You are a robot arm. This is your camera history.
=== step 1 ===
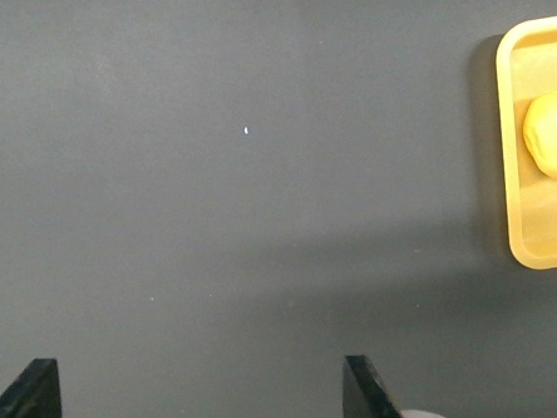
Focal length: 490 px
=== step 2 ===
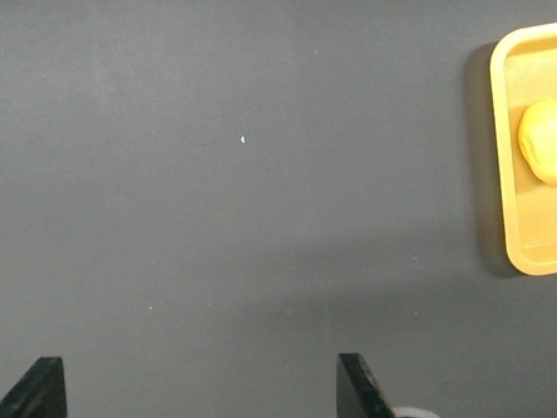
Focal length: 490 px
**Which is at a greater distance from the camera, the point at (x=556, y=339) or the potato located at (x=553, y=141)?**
the point at (x=556, y=339)

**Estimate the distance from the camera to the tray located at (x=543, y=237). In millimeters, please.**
approx. 574 mm

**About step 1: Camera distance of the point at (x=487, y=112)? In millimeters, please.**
approx. 552 mm

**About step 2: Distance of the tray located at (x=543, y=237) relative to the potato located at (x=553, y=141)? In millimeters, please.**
approx. 127 mm

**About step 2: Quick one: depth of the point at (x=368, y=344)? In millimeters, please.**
approx. 579 mm

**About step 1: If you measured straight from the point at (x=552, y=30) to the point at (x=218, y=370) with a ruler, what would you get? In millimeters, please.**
approx. 513 mm

